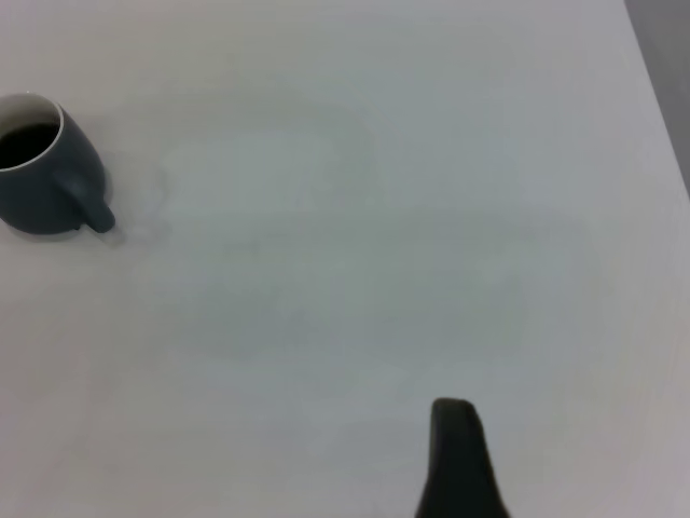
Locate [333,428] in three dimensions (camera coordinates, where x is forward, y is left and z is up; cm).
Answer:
(47.8, 0.4, -12.0)

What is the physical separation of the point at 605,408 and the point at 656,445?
0.041 m

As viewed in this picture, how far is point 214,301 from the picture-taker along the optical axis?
20.75 inches

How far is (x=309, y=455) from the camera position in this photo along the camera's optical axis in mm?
468

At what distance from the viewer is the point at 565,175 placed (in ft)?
1.958

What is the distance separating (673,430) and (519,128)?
0.968 feet

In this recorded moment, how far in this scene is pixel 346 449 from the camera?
471 mm

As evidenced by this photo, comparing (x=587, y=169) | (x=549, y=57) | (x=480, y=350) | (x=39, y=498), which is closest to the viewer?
(x=39, y=498)

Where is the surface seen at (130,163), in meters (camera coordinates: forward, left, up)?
(0.594, 0.187, 0.091)

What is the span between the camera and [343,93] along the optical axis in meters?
0.642

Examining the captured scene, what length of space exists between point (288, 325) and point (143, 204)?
173 mm

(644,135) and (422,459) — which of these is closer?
(422,459)

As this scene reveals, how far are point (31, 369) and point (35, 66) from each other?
32.2 cm

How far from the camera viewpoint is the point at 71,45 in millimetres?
665

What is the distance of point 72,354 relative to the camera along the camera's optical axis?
0.502 metres

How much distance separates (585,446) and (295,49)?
1.502 ft

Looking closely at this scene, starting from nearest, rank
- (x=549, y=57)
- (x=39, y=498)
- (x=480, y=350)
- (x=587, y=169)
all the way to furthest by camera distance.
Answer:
(x=39, y=498), (x=480, y=350), (x=587, y=169), (x=549, y=57)

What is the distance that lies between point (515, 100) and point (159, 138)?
34.2 cm

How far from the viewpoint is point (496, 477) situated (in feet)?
1.523

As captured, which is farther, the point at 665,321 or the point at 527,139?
the point at 527,139

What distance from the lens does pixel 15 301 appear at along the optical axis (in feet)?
1.719

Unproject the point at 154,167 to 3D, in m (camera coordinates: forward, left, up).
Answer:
(0.592, 0.166, 0.087)

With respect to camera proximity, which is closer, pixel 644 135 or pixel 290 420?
pixel 290 420
